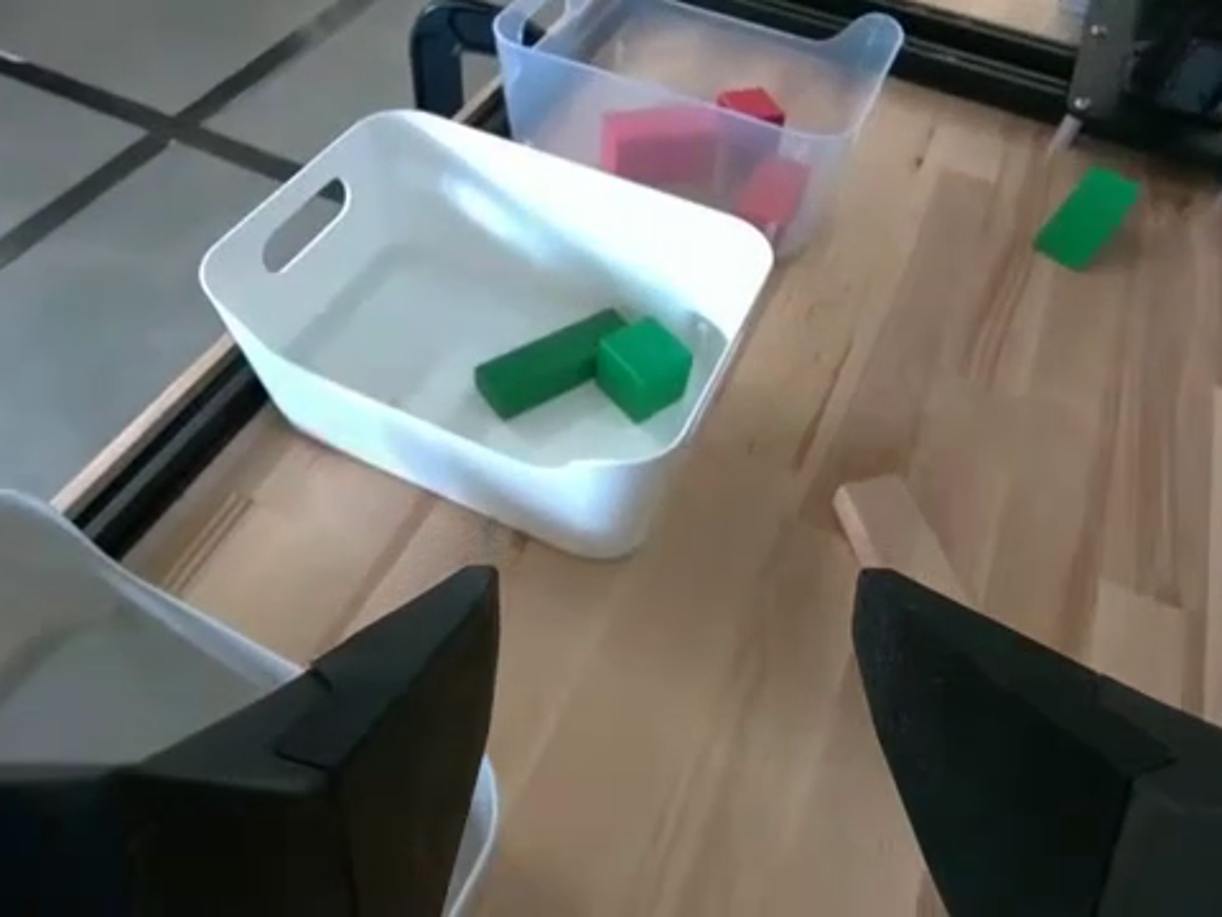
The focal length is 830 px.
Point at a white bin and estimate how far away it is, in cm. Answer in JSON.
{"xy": [490, 240], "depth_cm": 40.5}
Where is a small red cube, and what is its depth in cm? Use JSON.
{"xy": [658, 141], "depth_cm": 42.0}
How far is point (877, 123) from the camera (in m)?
0.532
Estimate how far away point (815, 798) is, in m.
0.288
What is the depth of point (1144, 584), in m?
0.344
